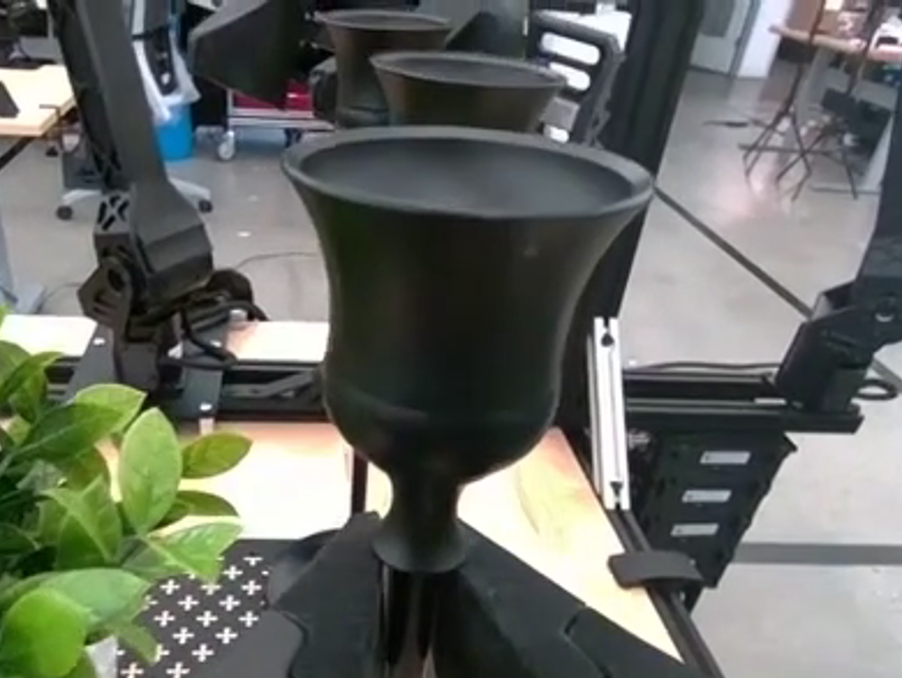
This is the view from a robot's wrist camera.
gripper tip distance to the tall black holder at (x=440, y=299) - 4.7 cm.
